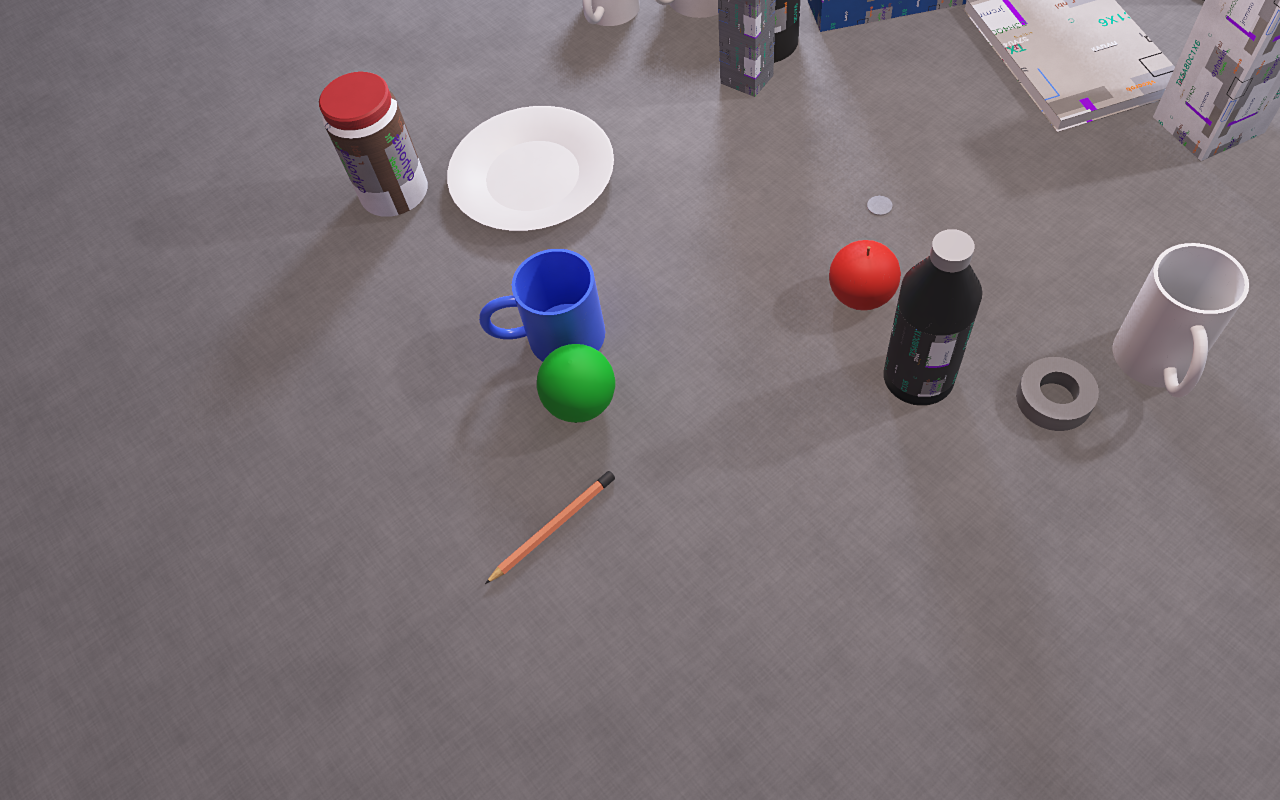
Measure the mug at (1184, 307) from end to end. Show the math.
Real span ~ 12.3 cm
Opposite edges: (1144, 383), (1217, 248)
Span in pixels = sqrt((1217 - 1144)**2 + (383 - 248)**2) = 153 px
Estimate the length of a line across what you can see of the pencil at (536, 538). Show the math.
Real span ~ 13.9 cm
Opposite edges: (485, 583), (612, 473)
Span in pixels = sqrt((612 - 485)**2 + (583 - 473)**2) = 168 px
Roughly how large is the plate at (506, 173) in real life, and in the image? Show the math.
Real span ~ 17.1 cm
Opposite edges: (449, 188), (611, 148)
Span in pixels = sqrt((611 - 449)**2 + (188 - 148)**2) = 167 px
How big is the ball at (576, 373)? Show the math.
Real span ~ 6.6 cm
Opposite edges: (576, 344), (576, 422)
Span in pixels = 422 - 344 = 78 px
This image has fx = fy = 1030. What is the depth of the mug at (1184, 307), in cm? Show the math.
Distance from the camera = focal length * real span / span in pixels = 1030 * 12.3 / 153 = 82.8 cm
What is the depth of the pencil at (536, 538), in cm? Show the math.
Distance from the camera = focal length * real span / span in pixels = 1030 * 13.9 / 168 = 85.2 cm
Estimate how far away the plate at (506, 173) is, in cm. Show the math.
Distance from the camera = focal length * real span / span in pixels = 1030 * 17.1 / 167 = 105.5 cm
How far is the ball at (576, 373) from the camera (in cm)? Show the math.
Distance from the camera = focal length * real span / span in pixels = 1030 * 6.6 / 78 = 87.2 cm
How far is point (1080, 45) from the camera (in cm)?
107.5
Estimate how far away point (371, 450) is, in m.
0.917
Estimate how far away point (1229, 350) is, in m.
0.891
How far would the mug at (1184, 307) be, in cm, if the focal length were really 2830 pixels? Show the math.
Distance from the camera = focal length * real span / span in pixels = 2830 * 12.3 / 153 = 227.5 cm
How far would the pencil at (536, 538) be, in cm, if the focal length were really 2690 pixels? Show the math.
Distance from the camera = focal length * real span / span in pixels = 2690 * 13.9 / 168 = 222.6 cm
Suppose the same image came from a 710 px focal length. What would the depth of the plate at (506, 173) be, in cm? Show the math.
Distance from the camera = focal length * real span / span in pixels = 710 * 17.1 / 167 = 72.7 cm
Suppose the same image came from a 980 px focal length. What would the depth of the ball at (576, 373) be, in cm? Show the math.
Distance from the camera = focal length * real span / span in pixels = 980 * 6.6 / 78 = 82.9 cm
